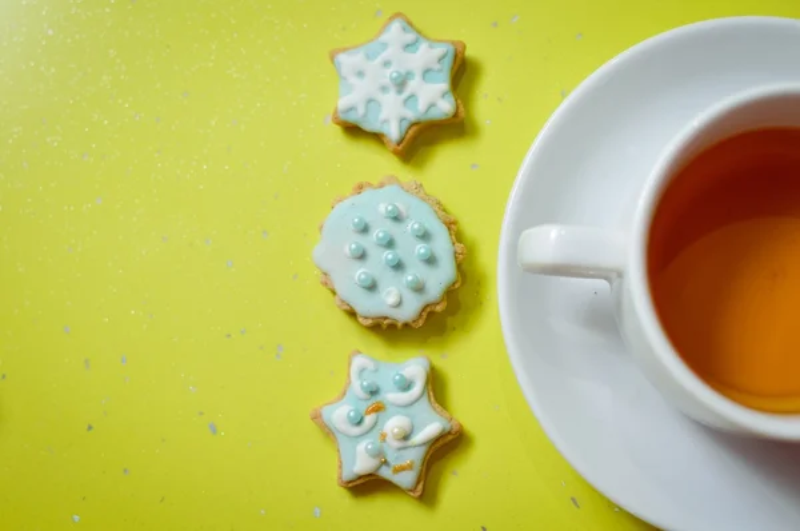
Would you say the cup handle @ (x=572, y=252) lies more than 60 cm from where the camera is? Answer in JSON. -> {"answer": false}
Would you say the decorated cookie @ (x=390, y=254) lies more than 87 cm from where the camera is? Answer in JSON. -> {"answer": false}
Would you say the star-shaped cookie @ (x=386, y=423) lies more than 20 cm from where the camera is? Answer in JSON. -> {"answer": true}
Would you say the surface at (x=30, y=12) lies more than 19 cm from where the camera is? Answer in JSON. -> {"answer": true}
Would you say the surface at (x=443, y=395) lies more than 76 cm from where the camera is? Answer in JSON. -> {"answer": false}
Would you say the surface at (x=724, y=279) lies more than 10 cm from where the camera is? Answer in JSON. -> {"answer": true}
